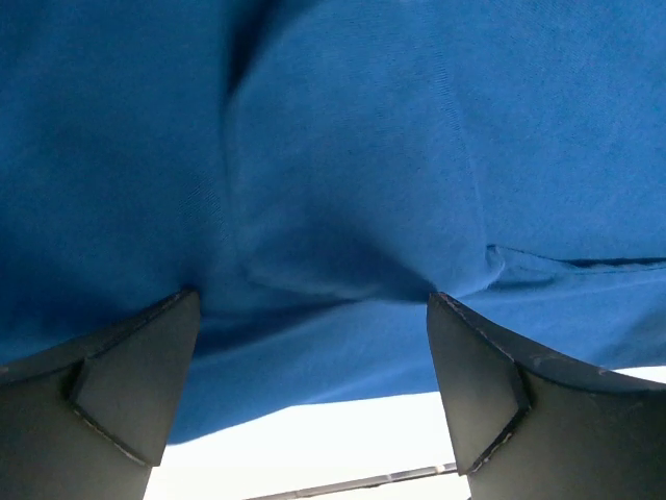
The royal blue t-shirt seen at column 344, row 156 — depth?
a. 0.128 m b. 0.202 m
a
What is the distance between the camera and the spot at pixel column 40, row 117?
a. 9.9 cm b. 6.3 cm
a
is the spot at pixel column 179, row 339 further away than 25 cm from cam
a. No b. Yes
a
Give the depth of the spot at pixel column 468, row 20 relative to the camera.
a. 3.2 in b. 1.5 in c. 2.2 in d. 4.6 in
d
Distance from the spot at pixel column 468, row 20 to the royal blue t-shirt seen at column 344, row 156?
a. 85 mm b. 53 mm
b
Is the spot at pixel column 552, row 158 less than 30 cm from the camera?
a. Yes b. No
a
